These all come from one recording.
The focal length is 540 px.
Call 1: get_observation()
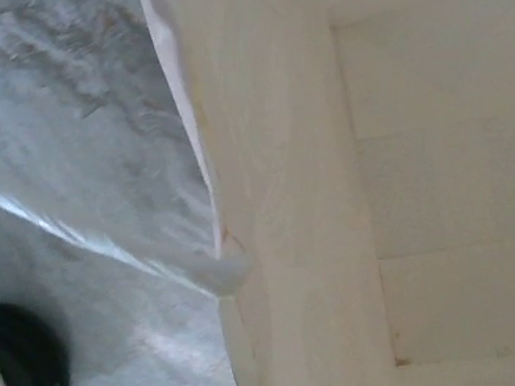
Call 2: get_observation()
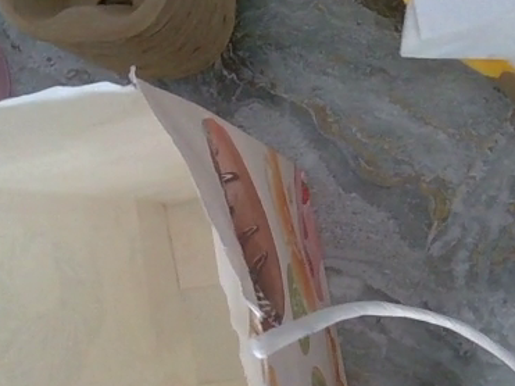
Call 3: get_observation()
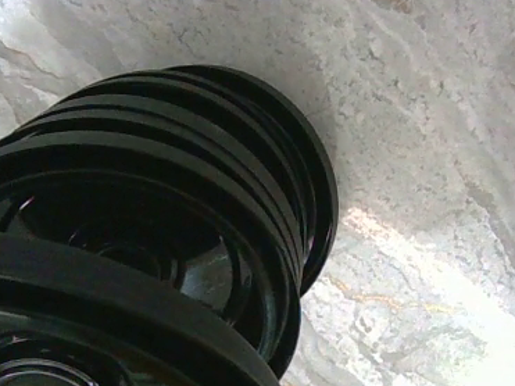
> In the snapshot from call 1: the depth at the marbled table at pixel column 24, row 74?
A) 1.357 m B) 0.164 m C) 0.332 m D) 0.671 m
C
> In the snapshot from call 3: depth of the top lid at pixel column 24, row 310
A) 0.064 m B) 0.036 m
A
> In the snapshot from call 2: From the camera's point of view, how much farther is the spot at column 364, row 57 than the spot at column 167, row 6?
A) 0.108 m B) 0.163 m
A
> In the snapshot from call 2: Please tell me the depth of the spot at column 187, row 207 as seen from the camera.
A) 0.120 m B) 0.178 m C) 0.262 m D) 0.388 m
D
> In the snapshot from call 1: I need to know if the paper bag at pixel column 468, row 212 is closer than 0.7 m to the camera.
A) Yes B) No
A
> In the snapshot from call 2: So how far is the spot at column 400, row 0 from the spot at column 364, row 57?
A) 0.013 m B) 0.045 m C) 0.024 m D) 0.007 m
B
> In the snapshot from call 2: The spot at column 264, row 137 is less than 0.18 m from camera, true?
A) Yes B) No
B
